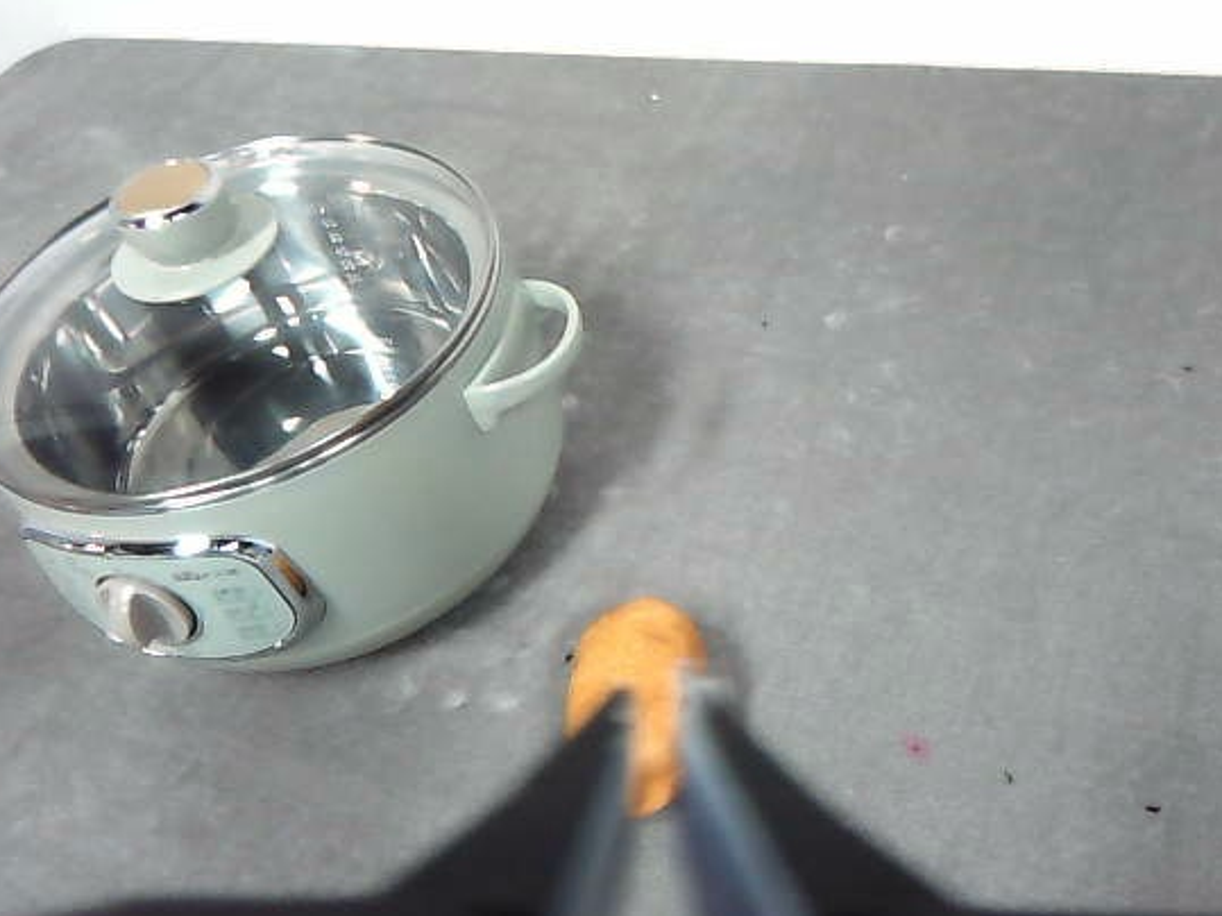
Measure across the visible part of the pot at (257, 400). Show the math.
Real size: about 24.1 cm
Opposite edges: (61, 593), (488, 213)
Apparent size = sqrt((488 - 61)^2 + (593 - 213)^2) = 572 px
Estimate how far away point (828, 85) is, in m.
0.737
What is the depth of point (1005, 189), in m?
0.634
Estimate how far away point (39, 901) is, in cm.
43.0
